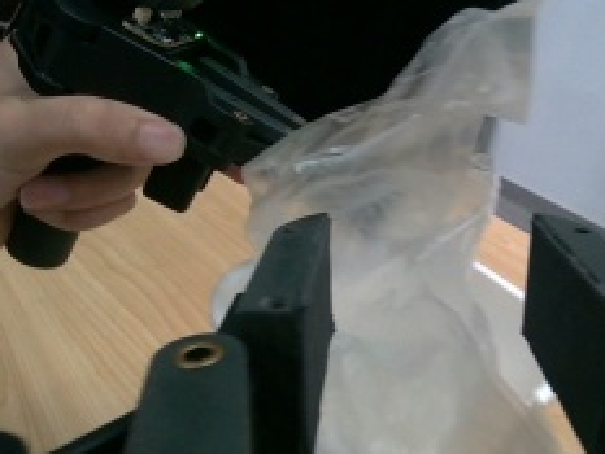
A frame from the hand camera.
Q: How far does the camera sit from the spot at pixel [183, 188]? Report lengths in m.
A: around 0.215 meters
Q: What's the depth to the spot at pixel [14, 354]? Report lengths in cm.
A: around 40.3 centimeters
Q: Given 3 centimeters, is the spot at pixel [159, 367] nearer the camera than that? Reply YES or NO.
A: NO
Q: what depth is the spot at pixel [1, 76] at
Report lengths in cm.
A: around 20.0 centimeters
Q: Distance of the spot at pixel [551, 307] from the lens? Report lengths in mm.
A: around 87 millimeters
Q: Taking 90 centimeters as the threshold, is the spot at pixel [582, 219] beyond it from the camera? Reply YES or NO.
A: YES
